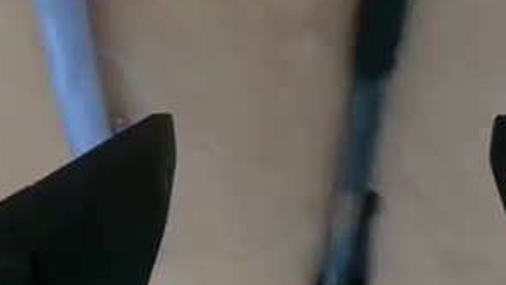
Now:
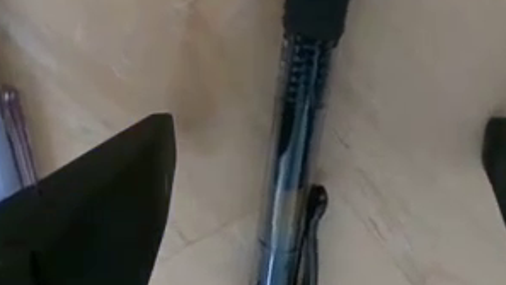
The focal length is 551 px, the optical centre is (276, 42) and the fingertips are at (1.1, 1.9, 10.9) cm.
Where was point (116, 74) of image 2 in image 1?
[211, 104]
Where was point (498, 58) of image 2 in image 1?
out of view
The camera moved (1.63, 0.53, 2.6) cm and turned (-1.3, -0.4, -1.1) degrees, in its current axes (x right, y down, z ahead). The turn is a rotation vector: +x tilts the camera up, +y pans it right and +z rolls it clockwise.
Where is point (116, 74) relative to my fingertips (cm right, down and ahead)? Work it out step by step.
Match in image 1: (211, 104)
Lens distortion: small
Without the rotation = (211, 104) rotated by (1.3, 0.4, 1.1) degrees = (214, 90)
Disparity in x = 214 − 116 = 98 px
Pixels from centre = 214 − 276 = -62 px
Depth = (focal length × move right − pixels from centre × move ahead) ÷ disparity = (551 × 1.63 − (-62) × 2.6) ÷ 98 = (898.13 − (-161.2)) ÷ 98 = 1059.33 ÷ 98 = 10.8 cm
Right of the camera = (x − centre x) × depth ÷ focal length = (116 − 276) × 10.8 ÷ 551 = -3.1 cm
Down from the camera = (y − centre y) × depth ÷ focal length = (74 − 42) × 10.8 ÷ 551 = 0.6 cm
Offset = (right, down, depth) − fingertips = (-3.1, 0.6, 10.8) − (1.1, 1.9, 10.9) = (-4.2, -1.3, -0.1) cm
Between the fingers? maybe
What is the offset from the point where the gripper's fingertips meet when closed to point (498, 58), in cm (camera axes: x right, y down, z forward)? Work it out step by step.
Match in image 1: out of view, so can't triangulate
Depth ≈ 9.8 cm
Right of the camera = (x − centre x) × depth ÷ focal length = (498 − 276) × 9.8 ÷ 551 = 3.9 cm
Down from the camera = (y − centre y) × depth ÷ focal length = (58 − 42) × 9.8 ÷ 551 = 0.3 cm
Offset = (right, down, depth) − fingertips = (3.9, 0.3, 9.8) − (1.1, 1.9, 10.9) = (2.8, -1.6, -1.1) cm
Between the fingers? no
